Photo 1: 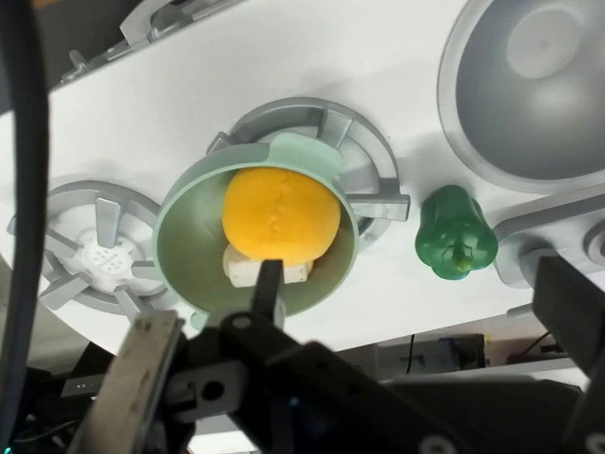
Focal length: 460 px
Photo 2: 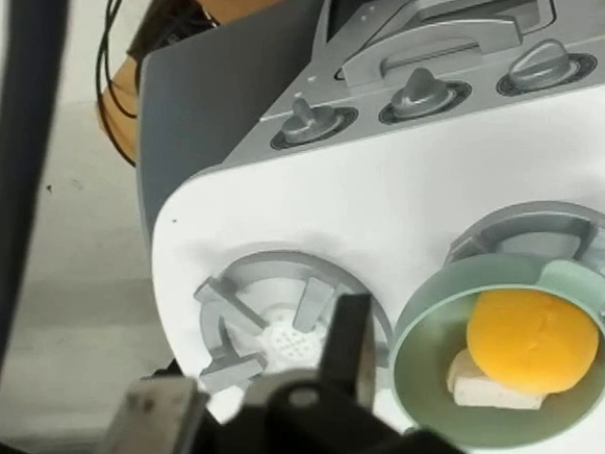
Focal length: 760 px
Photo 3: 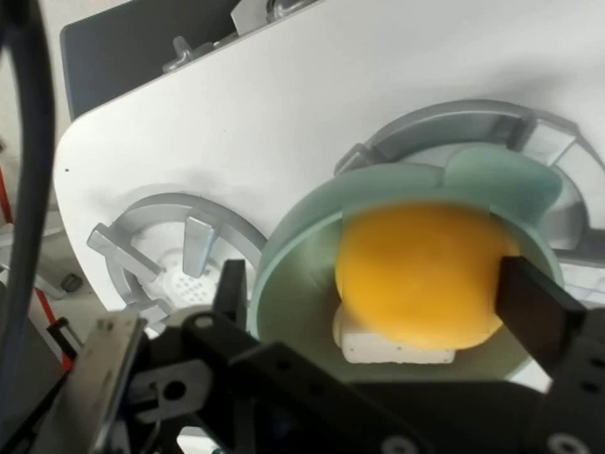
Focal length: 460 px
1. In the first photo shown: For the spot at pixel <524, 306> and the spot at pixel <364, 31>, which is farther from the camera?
spot at pixel <524, 306>
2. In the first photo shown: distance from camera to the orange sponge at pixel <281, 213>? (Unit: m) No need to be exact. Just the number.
0.25
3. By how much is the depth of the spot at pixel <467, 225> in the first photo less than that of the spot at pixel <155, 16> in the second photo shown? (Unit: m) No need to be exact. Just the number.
0.79
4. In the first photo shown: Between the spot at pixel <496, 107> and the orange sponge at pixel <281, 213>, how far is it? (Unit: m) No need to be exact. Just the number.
0.16
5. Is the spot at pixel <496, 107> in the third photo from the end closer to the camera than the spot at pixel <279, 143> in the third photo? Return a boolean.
False
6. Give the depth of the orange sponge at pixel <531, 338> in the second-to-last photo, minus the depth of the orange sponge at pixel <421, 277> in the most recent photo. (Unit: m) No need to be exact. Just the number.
0.20
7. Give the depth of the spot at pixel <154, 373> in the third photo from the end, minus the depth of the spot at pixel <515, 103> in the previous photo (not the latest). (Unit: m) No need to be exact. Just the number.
-0.29
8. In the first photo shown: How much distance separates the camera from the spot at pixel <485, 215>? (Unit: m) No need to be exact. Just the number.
0.32
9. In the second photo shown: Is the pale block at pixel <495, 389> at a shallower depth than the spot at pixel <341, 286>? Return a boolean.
True
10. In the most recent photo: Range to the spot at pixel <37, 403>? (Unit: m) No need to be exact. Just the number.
1.86
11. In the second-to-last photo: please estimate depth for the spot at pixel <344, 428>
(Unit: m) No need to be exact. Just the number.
0.11
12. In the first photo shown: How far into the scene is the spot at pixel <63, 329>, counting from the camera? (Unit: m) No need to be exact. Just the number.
1.80
